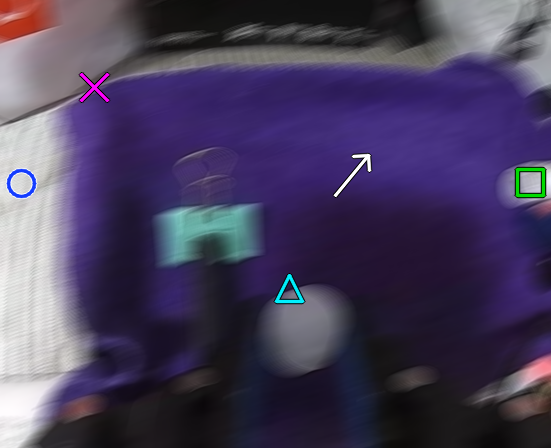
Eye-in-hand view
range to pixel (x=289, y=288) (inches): 7.1
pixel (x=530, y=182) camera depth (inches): 8.6
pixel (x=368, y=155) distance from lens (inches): 9.4
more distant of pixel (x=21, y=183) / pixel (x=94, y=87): pixel (x=94, y=87)
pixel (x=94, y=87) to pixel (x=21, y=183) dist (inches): 3.9
